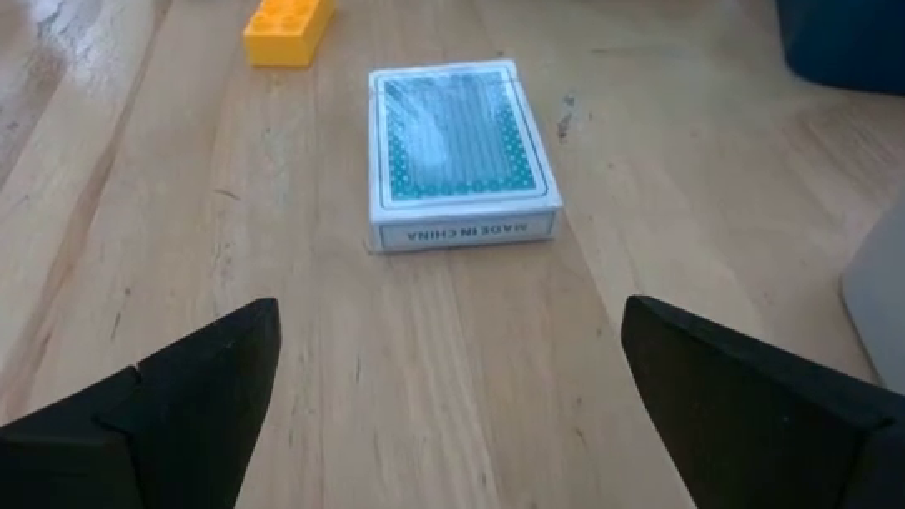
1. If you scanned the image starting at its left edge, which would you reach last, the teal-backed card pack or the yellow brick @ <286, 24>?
the teal-backed card pack
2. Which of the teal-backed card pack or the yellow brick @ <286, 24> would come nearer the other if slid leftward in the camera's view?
the teal-backed card pack
